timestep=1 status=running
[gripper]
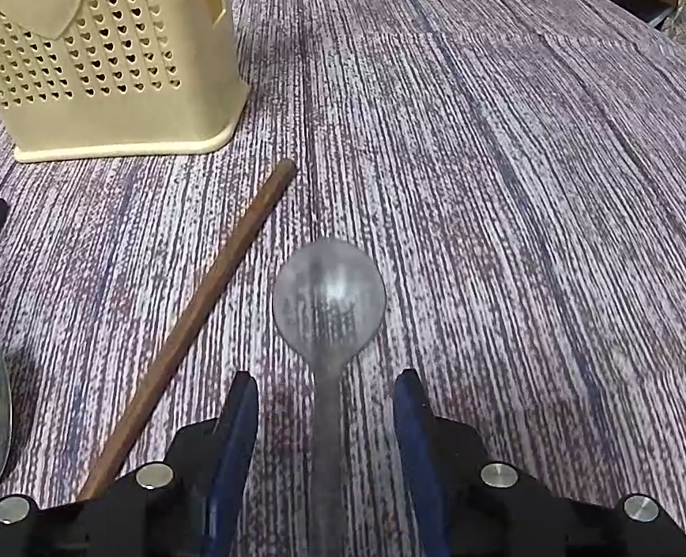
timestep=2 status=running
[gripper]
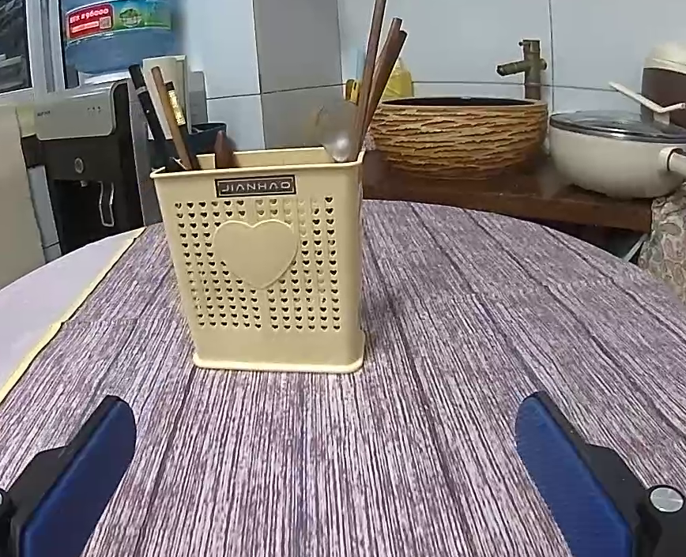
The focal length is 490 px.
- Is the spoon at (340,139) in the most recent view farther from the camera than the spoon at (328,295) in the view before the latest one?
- Yes.
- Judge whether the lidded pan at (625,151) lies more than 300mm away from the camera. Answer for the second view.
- Yes.
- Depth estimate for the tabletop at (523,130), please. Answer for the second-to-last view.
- 214mm.
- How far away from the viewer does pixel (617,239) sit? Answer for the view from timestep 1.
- 174mm.
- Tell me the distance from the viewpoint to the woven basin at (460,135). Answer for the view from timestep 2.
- 823mm.
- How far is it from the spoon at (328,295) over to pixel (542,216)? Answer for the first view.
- 91mm.
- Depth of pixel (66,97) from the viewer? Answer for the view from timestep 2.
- 859mm.
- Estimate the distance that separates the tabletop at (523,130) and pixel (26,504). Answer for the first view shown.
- 233mm.
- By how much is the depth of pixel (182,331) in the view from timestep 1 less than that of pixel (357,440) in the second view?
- 133mm.
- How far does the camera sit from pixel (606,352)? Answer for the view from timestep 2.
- 347mm.
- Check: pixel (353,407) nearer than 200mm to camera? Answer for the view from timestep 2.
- No.
